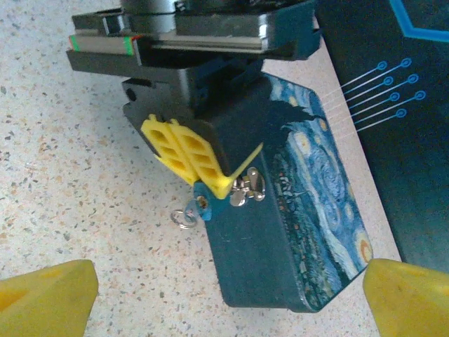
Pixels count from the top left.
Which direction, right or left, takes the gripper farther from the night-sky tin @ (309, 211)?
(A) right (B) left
B
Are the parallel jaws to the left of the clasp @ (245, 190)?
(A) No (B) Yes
B
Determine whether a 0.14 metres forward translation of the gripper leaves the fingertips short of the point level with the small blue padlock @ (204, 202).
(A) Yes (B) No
B
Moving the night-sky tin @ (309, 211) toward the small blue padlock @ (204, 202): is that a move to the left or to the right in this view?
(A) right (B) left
B
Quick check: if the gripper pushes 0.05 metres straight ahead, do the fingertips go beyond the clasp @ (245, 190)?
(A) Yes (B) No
B
